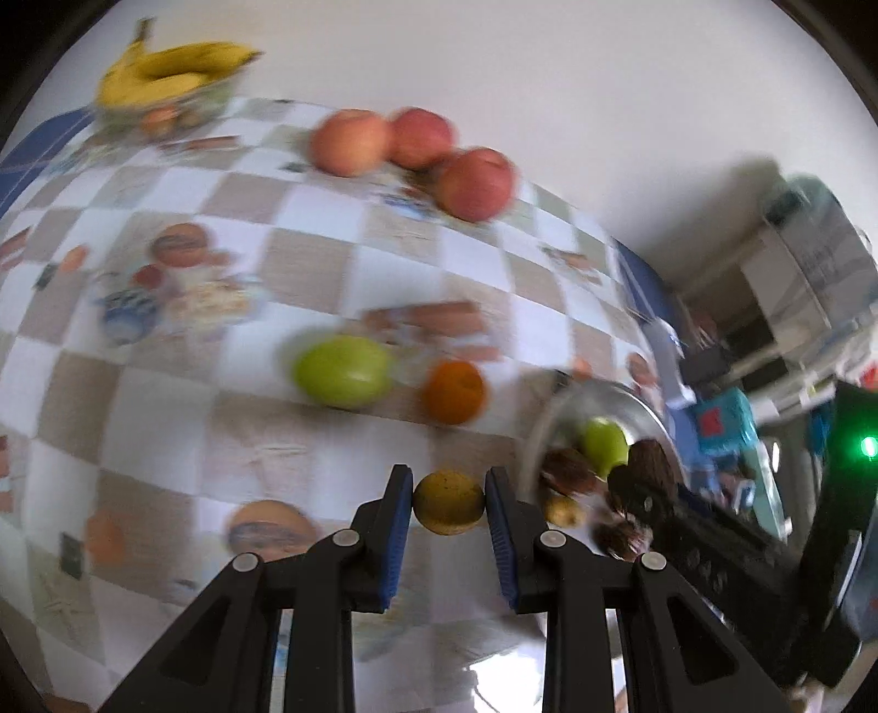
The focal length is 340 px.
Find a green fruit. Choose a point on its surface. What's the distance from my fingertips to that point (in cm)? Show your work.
Where the fingertips would meet: pixel (444, 473), depth: about 13.1 cm
Green fruit: pixel (345, 372), depth: about 16.1 cm
Forward = object depth - fingertip depth = 16.1 - 13.1 = 3.0 cm
Right of the fingertips: about -4.8 cm
Down from the fingertips: about -4.1 cm
Distance = sqrt(forward^2 + right^2 + down^2) = sqrt(3.0^2 + (-4.8)^2 + (-4.1)^2) = 7.0 cm
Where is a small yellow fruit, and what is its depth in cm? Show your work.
Location: (446, 501)
Opposite edges: (416, 487), (479, 518)
Span in the image = sqrt((479 - 416)^2 + (518 - 487)^2) = 70 px
True span: about 2.4 cm
Distance from the camera = focal length * true span / span in the image = 340 * 2.4 / 70 = 11.7 cm
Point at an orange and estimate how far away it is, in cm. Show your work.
Location: (455, 392)
Opposite edges: (439, 421), (472, 364)
Span in the image = sqrt((472 - 439)^2 + (421 - 364)^2) = 66 px
True span: about 3.9 cm
Distance from the camera = focal length * true span / span in the image = 340 * 3.9 / 66 = 20.1 cm
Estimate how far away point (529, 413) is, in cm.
24.8
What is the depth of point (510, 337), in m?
0.260
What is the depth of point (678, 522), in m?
0.101
